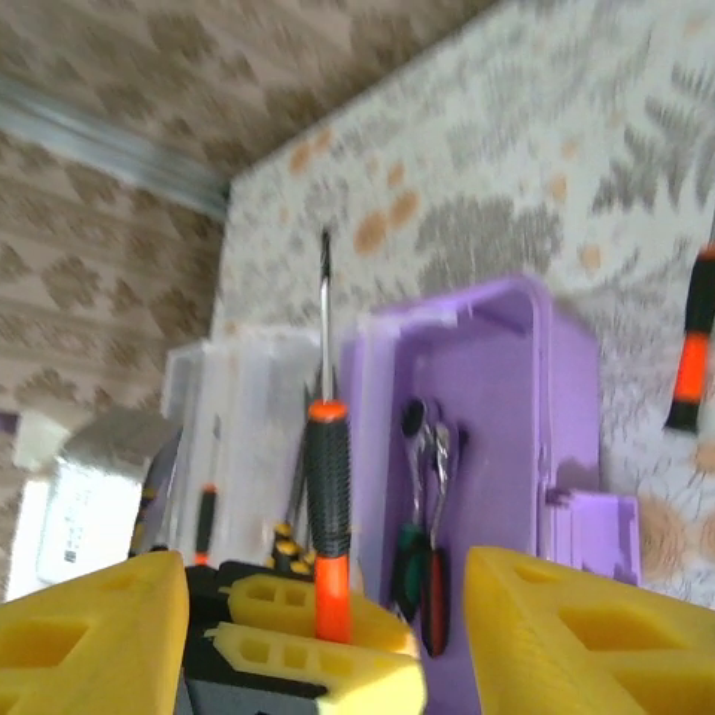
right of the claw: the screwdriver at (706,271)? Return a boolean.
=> True
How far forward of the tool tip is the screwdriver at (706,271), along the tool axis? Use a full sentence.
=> The along-axis distance from the fingertips to the screwdriver at (706,271) works out to 210 mm.
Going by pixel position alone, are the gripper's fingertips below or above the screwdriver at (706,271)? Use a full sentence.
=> The gripper's fingertips appear below the screwdriver at (706,271) in the image.
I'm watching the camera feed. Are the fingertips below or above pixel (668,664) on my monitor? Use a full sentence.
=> The fingertips appear above pixel (668,664) in the photo.
